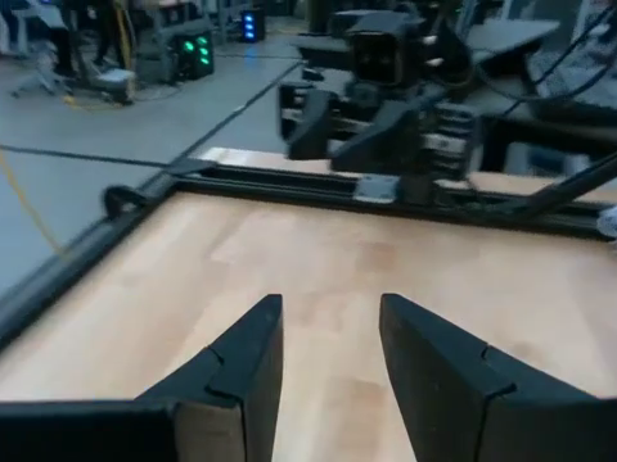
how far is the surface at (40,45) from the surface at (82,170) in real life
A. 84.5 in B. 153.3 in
A.
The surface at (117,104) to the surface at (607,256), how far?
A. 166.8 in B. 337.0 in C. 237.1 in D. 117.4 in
A.
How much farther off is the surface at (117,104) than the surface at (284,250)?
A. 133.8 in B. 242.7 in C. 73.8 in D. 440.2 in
A.
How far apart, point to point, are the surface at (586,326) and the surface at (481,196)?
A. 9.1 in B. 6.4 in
A.
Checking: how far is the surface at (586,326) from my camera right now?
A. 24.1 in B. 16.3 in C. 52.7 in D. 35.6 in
B.
